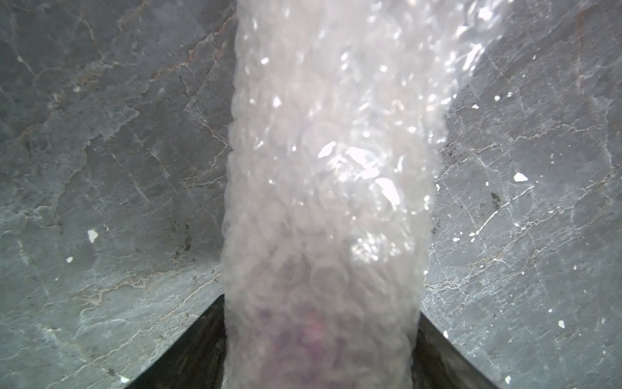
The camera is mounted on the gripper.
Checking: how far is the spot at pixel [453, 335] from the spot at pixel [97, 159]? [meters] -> Estimated: 0.212 meters.
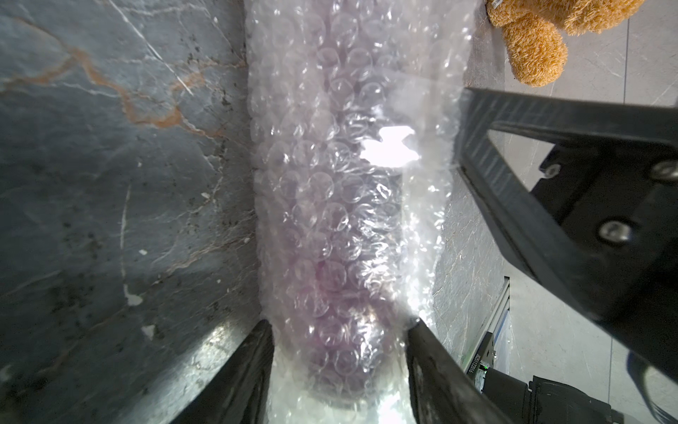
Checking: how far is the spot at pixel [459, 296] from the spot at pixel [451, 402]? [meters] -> Estimated: 0.283 meters.
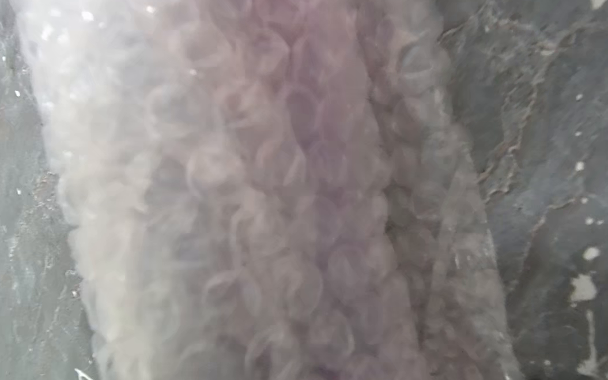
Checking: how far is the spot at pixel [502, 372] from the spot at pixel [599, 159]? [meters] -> Estimated: 0.054 meters.
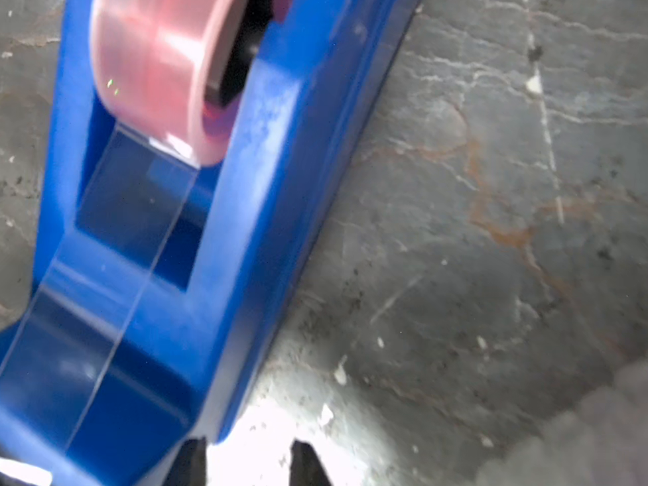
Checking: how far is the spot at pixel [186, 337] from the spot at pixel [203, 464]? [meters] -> Estimated: 0.022 meters.
